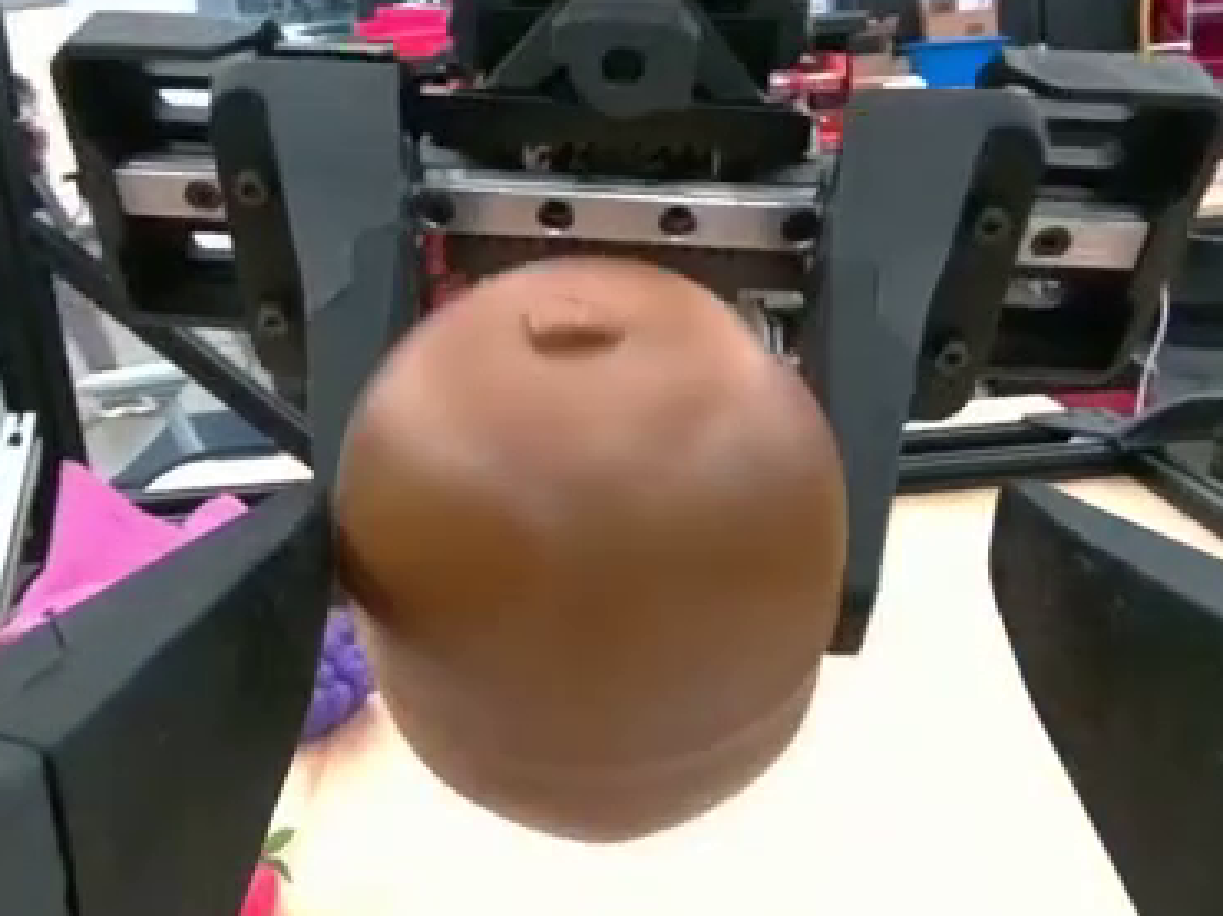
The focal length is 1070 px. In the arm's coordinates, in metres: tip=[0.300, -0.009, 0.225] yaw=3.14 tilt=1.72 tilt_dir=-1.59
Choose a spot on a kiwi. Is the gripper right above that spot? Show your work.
Kiwi: pixel (583, 560)
Spot straight below the gripper: (658, 529)
Error right in the picture ~ -0.008 m
Error up in the picture ~ -0.018 m
Picture right, in the arm's axes = (cos(yaw), sin(yaw)) = (cos(3.14), sin(3.14)) = (-1.000, 0.002)
Picture up, in the arm's axes = (-sin(yaw), cos(yaw)) = (-0.002, -1.000)
Move = error right * picture right + error up * picture up = -0.008 * (-1.000, 0.002) + (-0.018) * (-0.002, -1.000) = (0.008, 0.018) m
New position = tip + move = (0.300, -0.009) + (0.008, 0.018) = (0.308, 0.009) m
Distance to move = sqrt(0.008**2 + 0.018**2) = 0.01970 m
Lined up (within 0.02 m)? 0.01970 < 0.02, so yes
